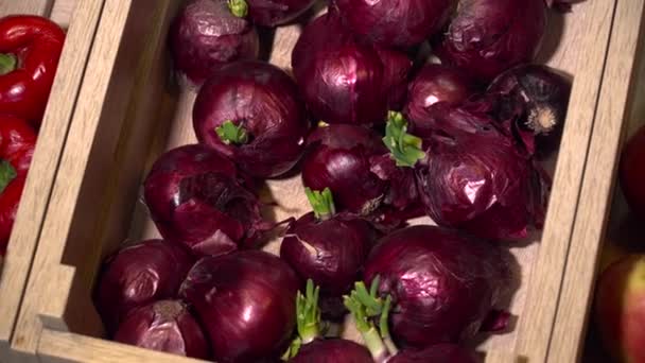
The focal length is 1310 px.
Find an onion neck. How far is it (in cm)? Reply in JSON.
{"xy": [306, 318], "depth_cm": 83.6}
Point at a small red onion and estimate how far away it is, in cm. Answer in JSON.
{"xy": [253, 118], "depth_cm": 87.6}
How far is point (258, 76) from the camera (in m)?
0.884
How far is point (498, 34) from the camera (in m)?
0.860
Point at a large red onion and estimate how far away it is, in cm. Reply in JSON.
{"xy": [436, 283], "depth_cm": 81.5}
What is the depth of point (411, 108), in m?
0.883
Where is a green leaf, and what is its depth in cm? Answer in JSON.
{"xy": [402, 141], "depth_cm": 84.7}
